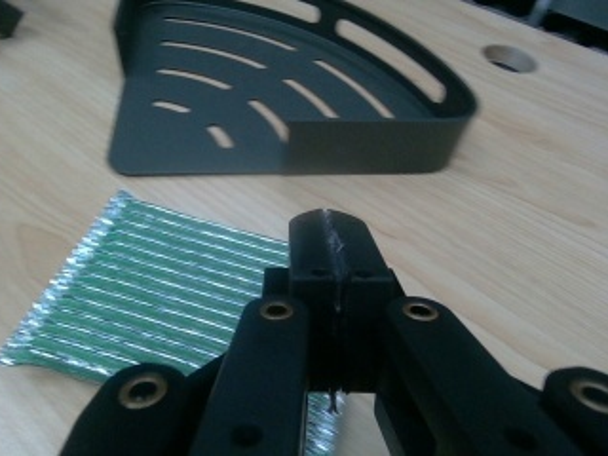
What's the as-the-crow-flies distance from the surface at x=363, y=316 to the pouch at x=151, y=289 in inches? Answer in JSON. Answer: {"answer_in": 5.1}
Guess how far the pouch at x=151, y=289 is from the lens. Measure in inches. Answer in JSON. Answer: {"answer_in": 7.1}
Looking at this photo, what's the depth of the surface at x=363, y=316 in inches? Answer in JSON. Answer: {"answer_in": 3.1}
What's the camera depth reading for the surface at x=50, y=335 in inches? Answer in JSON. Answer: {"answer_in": 6.3}
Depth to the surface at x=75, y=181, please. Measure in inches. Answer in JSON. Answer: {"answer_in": 8.8}
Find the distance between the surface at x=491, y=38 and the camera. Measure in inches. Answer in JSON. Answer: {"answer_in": 16.0}
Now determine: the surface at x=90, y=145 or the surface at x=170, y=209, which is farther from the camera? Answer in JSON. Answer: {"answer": "surface at x=90, y=145"}
